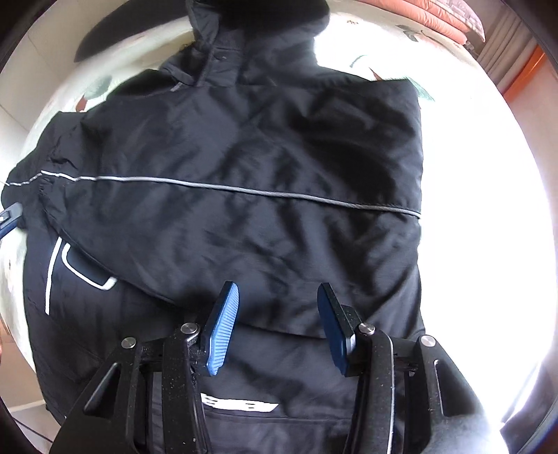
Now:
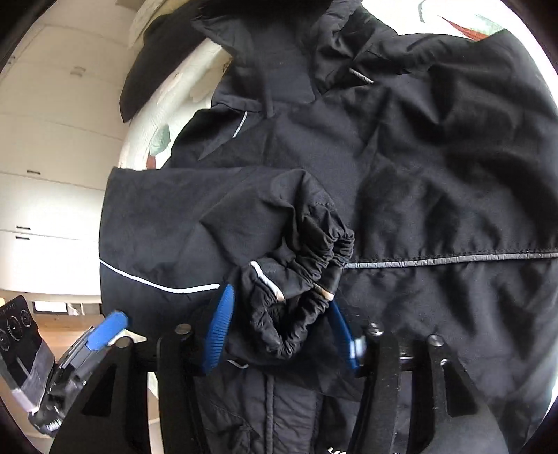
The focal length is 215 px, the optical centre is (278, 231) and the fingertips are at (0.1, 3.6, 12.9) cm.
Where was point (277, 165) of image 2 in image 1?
[183, 114]
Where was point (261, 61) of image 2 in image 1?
[212, 51]
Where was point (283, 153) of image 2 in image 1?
[192, 108]
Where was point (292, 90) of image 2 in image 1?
[220, 77]
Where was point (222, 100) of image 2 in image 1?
[168, 67]
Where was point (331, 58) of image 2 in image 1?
[260, 66]
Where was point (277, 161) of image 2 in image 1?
[184, 112]
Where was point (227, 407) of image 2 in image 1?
[87, 344]
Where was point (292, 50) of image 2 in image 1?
[237, 52]
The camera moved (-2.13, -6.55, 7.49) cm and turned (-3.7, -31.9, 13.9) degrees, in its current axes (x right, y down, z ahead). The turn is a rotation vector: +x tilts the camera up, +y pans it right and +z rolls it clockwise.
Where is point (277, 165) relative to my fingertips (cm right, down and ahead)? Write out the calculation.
In image 1: (183, 114)
Lens distortion: too large to triangulate
Depth by eye ≈ 14.3 cm
Right of the camera ≈ 0.0 cm
Down from the camera ≈ -4.6 cm
Offset = (right, down, depth) − fingertips = (0.0, -4.6, 14.3) − (0.1, 3.6, 12.9) = (-0.1, -8.2, 1.4) cm
Between the fingers? no
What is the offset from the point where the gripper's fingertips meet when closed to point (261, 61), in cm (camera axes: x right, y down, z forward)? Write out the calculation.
In image 1: (212, 51)
Lens distortion: too large to triangulate
Depth by eye ≈ 16.4 cm
Right of the camera ≈ -1.6 cm
Down from the camera ≈ -17.0 cm
Offset = (right, down, depth) − fingertips = (-1.6, -17.0, 16.4) − (0.1, 3.6, 12.9) = (-1.7, -20.6, 3.5) cm
Between the fingers? no
